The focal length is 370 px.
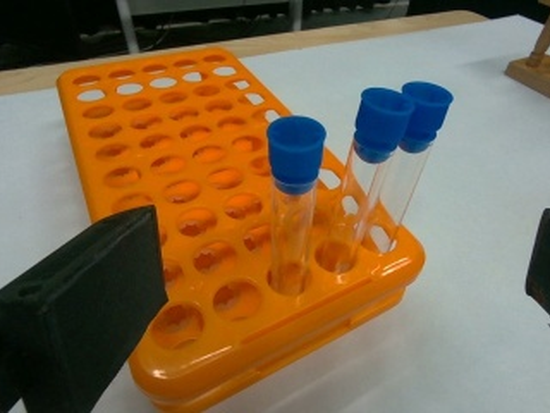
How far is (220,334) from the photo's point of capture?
133 mm

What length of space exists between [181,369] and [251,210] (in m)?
0.078

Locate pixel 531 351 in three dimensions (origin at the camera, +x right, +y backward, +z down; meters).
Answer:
(0.130, -0.176, 0.073)

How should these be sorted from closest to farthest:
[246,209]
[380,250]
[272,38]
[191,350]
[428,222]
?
[191,350] → [380,250] → [246,209] → [428,222] → [272,38]

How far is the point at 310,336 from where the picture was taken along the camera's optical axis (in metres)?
0.146

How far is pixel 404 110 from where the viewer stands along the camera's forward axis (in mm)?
108

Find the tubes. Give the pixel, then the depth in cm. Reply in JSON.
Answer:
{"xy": [296, 197], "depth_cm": 11.0}

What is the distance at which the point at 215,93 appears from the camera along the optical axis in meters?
0.262

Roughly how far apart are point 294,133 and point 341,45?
384 millimetres

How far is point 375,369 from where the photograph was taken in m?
0.170

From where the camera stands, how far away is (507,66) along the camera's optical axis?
39.7 cm

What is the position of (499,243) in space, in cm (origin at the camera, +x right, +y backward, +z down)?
(14.4, -22.6, 2.4)

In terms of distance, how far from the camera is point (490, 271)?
21.0cm

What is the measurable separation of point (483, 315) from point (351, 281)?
9.5 centimetres

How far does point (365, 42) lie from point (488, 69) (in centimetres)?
15.0

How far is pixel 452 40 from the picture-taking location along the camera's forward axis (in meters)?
0.470

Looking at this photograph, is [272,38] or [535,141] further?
[272,38]

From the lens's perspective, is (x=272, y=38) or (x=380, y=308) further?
(x=272, y=38)
